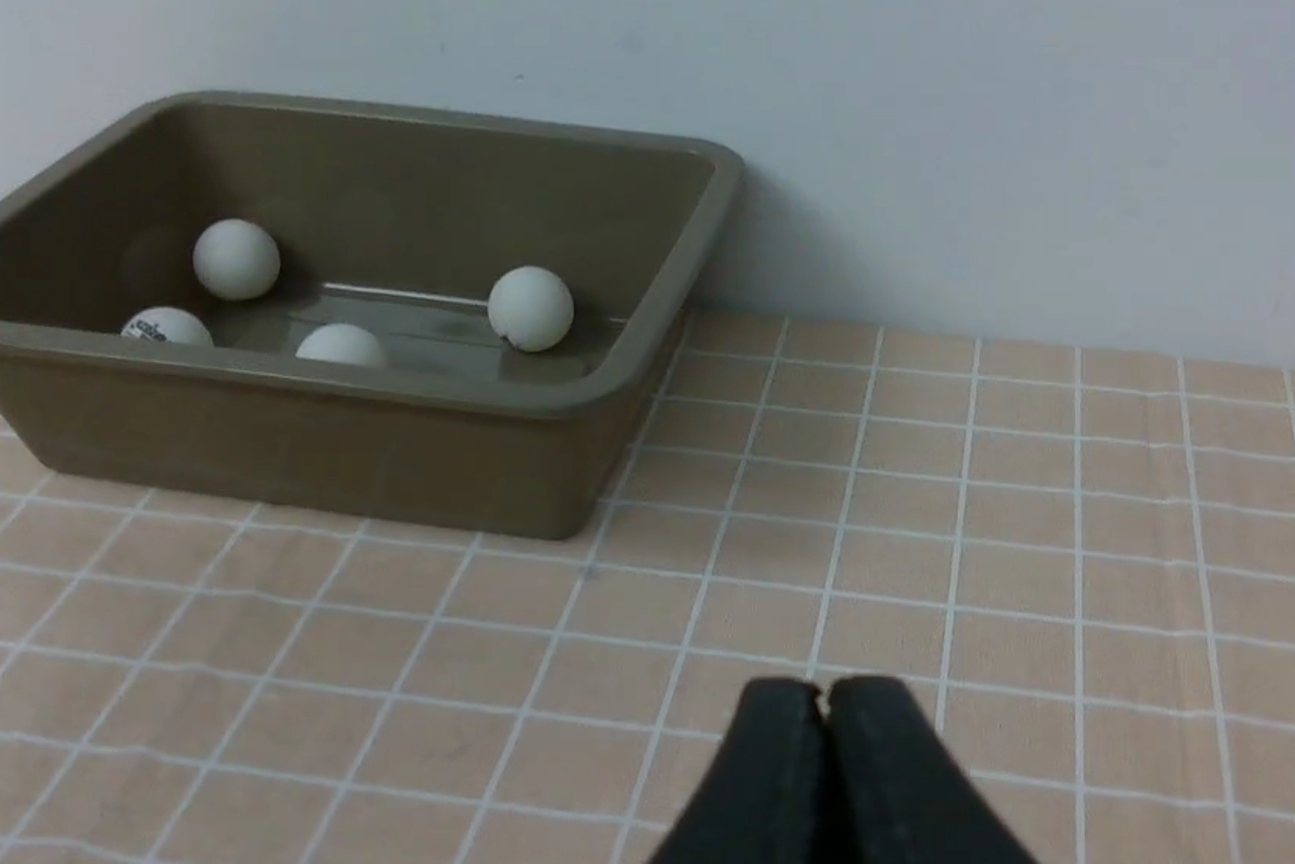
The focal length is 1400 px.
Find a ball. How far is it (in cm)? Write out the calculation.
Pixel: (531, 304)
Endpoints: (488, 308), (573, 308)
Apparent span = 573 − 488 = 85 px
Real span ≈ 4.0 cm
Depth = focal length × real span / apparent span = 1400 × 4.0 / 85 = 65.9 cm
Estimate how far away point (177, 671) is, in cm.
50.9
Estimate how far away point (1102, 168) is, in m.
0.636
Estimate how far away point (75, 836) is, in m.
0.450
